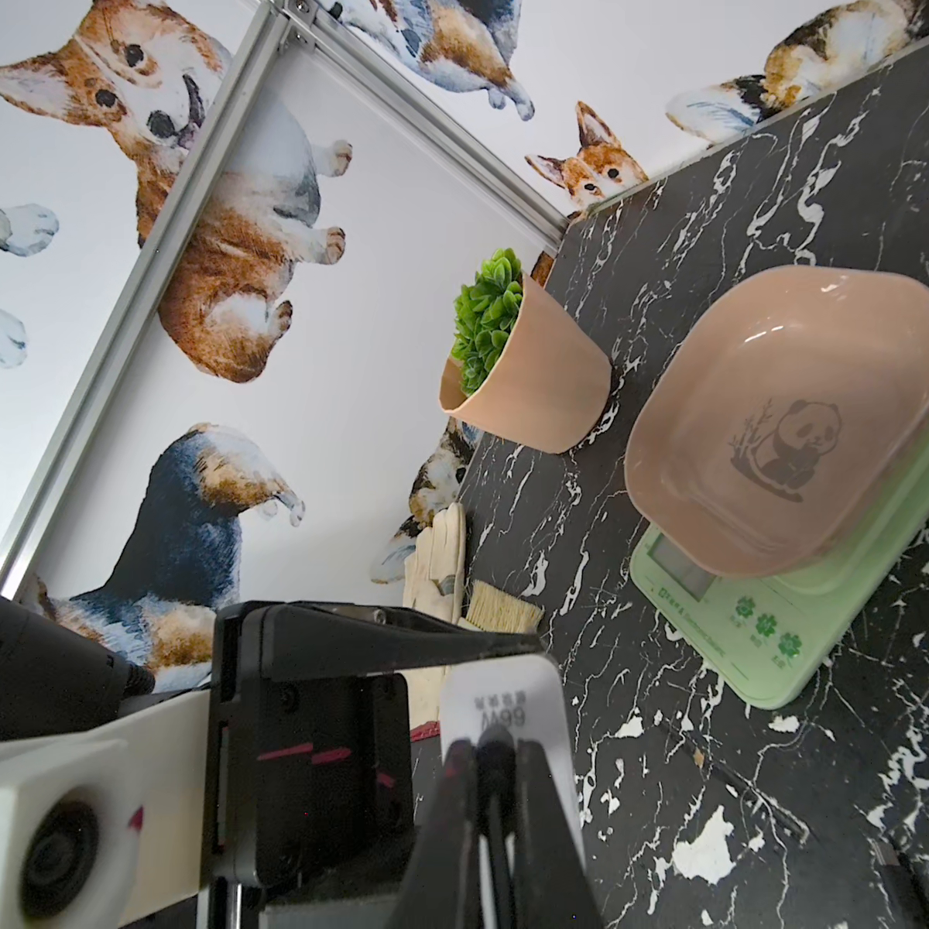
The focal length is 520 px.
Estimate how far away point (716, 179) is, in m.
0.479
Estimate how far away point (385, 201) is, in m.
0.681
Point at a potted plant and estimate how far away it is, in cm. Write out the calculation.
Pixel: (523, 382)
Endpoints: (455, 304), (577, 441)
Span in pixels = √((577 − 455)² + (441 − 304)²) = 183 px
True span ≈ 16.2 cm
Depth = focal length × true span ÷ span in pixels = 520 × 16.2 ÷ 183 = 46.0 cm
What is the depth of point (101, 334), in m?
0.551
